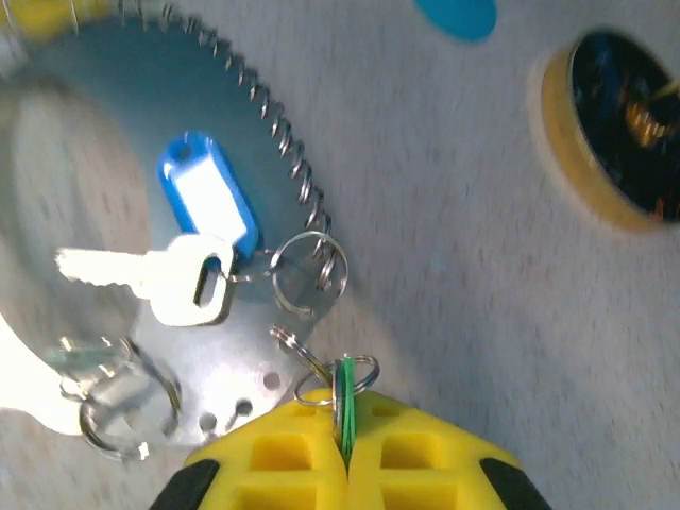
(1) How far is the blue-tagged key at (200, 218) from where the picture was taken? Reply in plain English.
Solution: Depth: 0.130m.
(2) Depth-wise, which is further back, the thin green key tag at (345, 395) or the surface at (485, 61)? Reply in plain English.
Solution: Looks like the surface at (485, 61).
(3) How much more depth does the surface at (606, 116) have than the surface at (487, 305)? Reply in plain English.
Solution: 0.053m more distance.
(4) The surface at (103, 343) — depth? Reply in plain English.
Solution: Depth: 0.149m.
